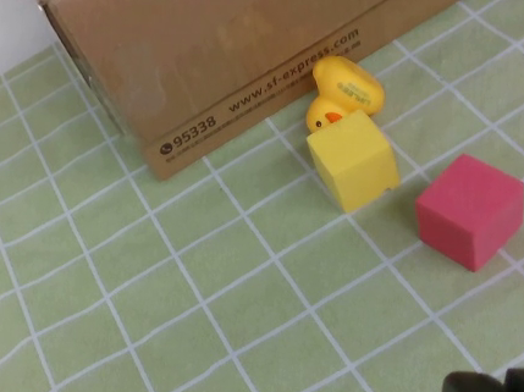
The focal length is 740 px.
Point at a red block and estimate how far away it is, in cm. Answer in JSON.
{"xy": [472, 208], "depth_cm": 37.3}
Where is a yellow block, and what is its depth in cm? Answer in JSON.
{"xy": [352, 155], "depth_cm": 41.4}
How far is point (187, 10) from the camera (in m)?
0.406
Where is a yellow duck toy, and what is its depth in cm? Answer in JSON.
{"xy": [349, 89], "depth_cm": 44.1}
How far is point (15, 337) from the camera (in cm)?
46.4
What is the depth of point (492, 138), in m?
0.438
